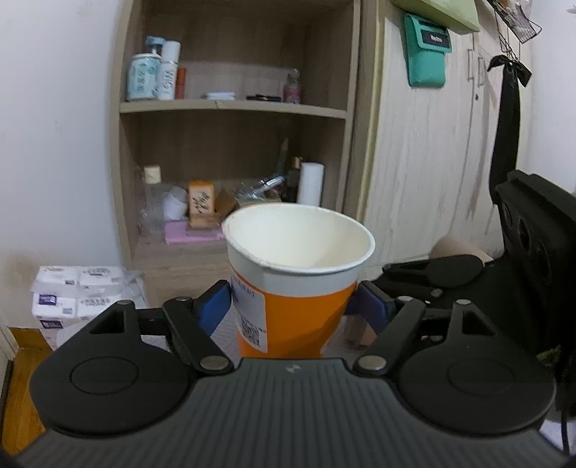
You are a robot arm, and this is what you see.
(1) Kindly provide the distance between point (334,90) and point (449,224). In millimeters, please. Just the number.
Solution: 529
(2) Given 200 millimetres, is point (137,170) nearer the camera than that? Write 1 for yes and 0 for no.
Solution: 0
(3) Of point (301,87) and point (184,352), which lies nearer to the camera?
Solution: point (184,352)
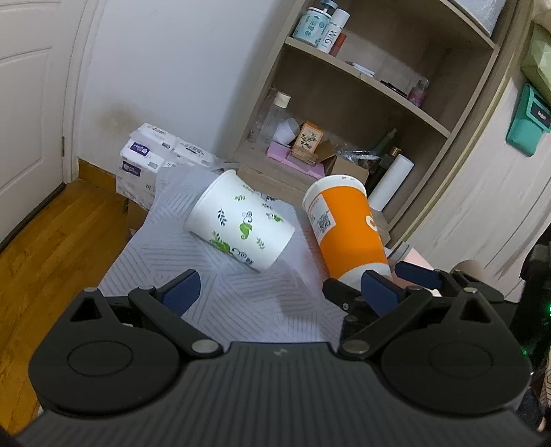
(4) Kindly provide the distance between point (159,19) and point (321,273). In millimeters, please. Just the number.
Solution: 1030
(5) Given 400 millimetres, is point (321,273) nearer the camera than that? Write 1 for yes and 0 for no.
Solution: 1
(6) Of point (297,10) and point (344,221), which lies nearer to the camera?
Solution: point (344,221)
